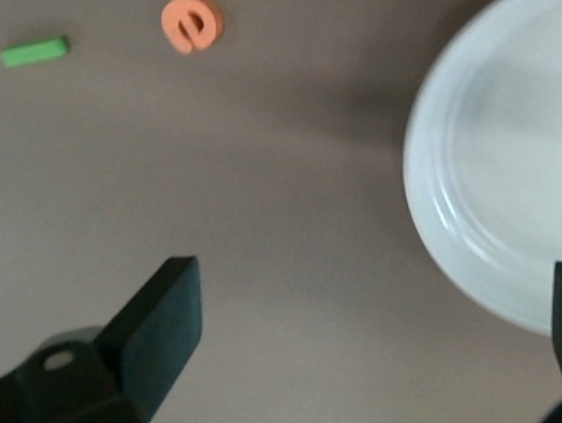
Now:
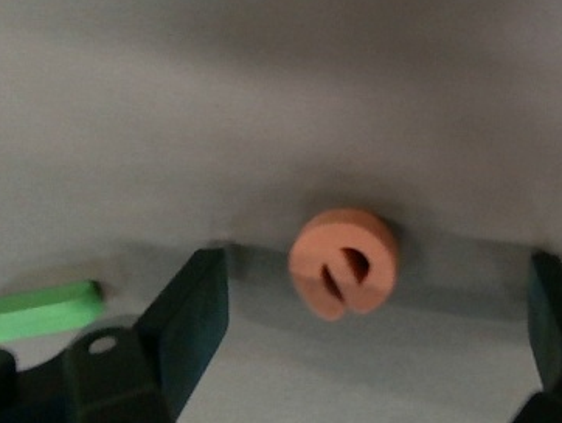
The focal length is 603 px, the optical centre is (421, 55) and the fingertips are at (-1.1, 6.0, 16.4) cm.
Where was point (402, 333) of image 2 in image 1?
[227, 67]
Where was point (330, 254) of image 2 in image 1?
[183, 14]
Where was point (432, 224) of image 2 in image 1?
[240, 6]
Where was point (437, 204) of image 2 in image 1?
out of view
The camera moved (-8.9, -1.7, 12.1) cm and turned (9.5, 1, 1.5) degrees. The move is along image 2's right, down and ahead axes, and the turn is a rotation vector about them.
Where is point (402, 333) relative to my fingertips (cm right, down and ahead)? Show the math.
Match in image 1: (227, 67)
Lens distortion: small
Without the rotation = (227, 67) rotated by (-9.5, -1, -1.5) degrees = (213, 174)
Shift in x = 213 - 402 = -189 px
Pixels from centre = 213 - 421 = -208 px
Depth = (focal length × move right - pixels from centre × move ahead) / shift = (603 × (-8.9) - (-208) × 12.1) / (-189) = (-5366.7 - (-2516.8)) / (-189) = -2849.9 / (-189) = 15.1 cm
Right of the camera = (x - centre x) × depth / focal length = (402 - 421) × 15.1 / 603 = -0.5 cm
Down from the camera = (y - centre y) × depth / focal length = (333 - 55) × 15.1 / 603 = 7.0 cm
Offset = (right, down, depth) - fingertips = (-0.5, 7.0, 15.1) - (-1.1, 6.0, 16.4) = (0.6, 1.0, -1.3) cm
Between the fingers? yes
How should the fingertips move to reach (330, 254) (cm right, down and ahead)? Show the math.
Match in image 1: (183, 14)
Lens distortion: small
Without the rotation = (183, 14) rotated by (-9.5, -1, -1.5) degrees = (170, 121)
Shift in x = 170 - 330 = -160 px
Pixels from centre = 170 - 421 = -251 px
Depth = (focal length × move right - pixels from centre × move ahead) / shift = (603 × (-8.9) - (-251) × 12.1) / (-160) = (-5366.7 - (-3037.1)) / (-160) = -2329.6 / (-160) = 14.6 cm
Right of the camera = (x - centre x) × depth / focal length = (330 - 421) × 14.6 / 603 = -2.2 cm
Down from the camera = (y - centre y) × depth / focal length = (254 - 55) × 14.6 / 603 = 4.8 cm
Offset = (right, down, depth) - fingertips = (-2.2, 4.8, 14.6) - (-1.1, 6.0, 16.4) = (-1.1, -1.2, -1.8) cm
Between the fingers? maybe
